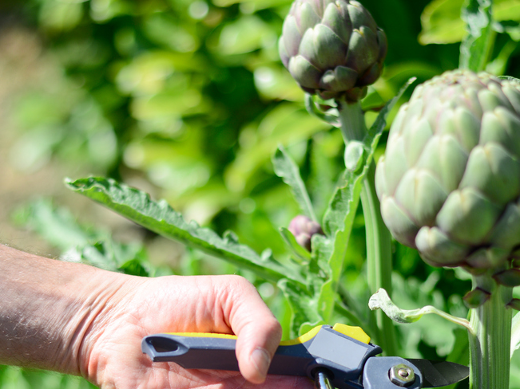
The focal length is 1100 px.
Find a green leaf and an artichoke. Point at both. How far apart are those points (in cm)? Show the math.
Green leaf: pixel (344, 213), depth ~ 71.6 cm
Artichoke: pixel (475, 174), depth ~ 53.4 cm
Gap across the image ~ 4.7 cm
Depth gap = 71.6 - 53.4 = 18.2 cm
Straight-line distance = sqrt(gap across the image**2 + depth gap**2) = sqrt(4.7**2 + 18.2**2) = 18.8 cm
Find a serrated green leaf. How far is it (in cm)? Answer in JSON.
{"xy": [180, 227], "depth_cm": 75.9}
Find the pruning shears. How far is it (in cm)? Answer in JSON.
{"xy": [328, 375], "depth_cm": 69.1}
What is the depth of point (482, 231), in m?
0.543
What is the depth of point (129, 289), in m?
0.789
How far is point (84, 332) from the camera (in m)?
0.793
